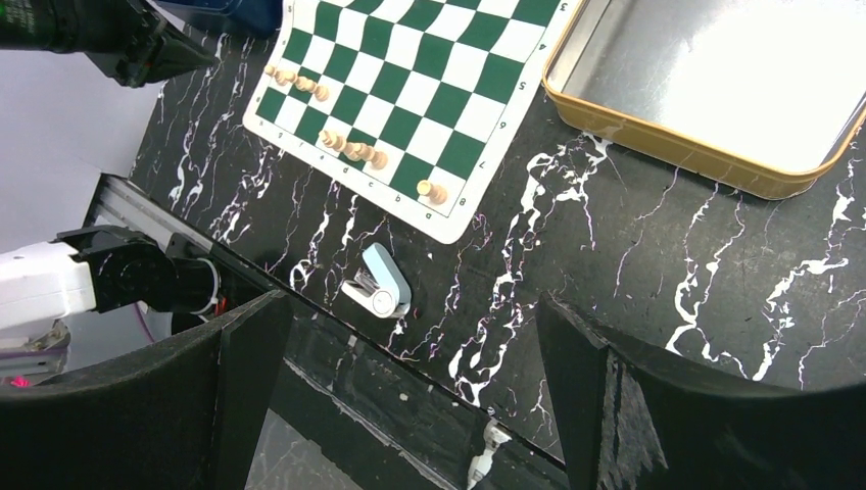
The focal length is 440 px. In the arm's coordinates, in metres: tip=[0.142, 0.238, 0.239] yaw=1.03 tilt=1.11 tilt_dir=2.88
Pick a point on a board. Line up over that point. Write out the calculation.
Board: at (428, 65)
Spot straight below the gripper: (560, 313)
Offset right in the image ≈ -0.108 m
Offset up in the image ≈ 0.238 m
Image right, in the arm's axes = (cos(yaw), sin(yaw)) = (cos(1.03), sin(1.03)) = (0.515, 0.857)
Image up, in the arm's axes = (-sin(yaw), cos(yaw)) = (-0.857, 0.515)
Move = offset right · image right + offset up · image up = -0.108 · (0.515, 0.857) + 0.238 · (-0.857, 0.515) = (-0.260, 0.030) m
New position = tip + move = (0.142, 0.238) + (-0.260, 0.030) = (-0.118, 0.268) m
Distance to move = √((-0.260)² + 0.030²) = 0.262 m
Lined up before the move (within 0.02 m)? 0.262 ≥ 0.02, so no
